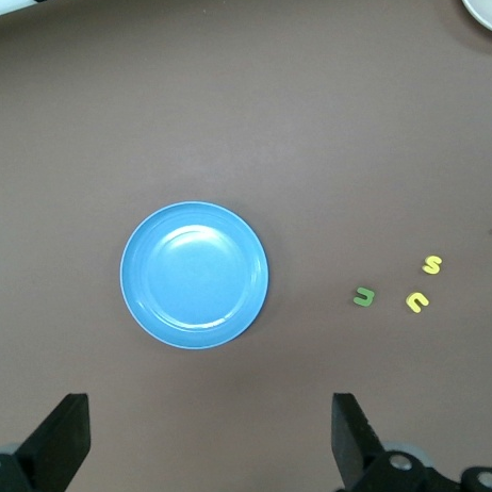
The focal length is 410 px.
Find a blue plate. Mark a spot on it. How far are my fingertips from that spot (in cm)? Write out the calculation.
Where the fingertips would meet: pixel (211, 402), depth ≈ 16.4 cm
Blue plate: pixel (193, 262), depth ≈ 56.7 cm
Ahead = object depth - fingertip depth = 56.7 - 16.4 = 40.3 cm
Right of the fingertips ≈ -5.1 cm
Down from the fingertips ≈ -4.0 cm
Distance = √(ahead² + right² + down²) = √(40.3² + (-5.1)² + (-4.0)²) = 40.8 cm
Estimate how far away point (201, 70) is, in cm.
55.8
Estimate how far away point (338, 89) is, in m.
0.551
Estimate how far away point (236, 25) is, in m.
0.553
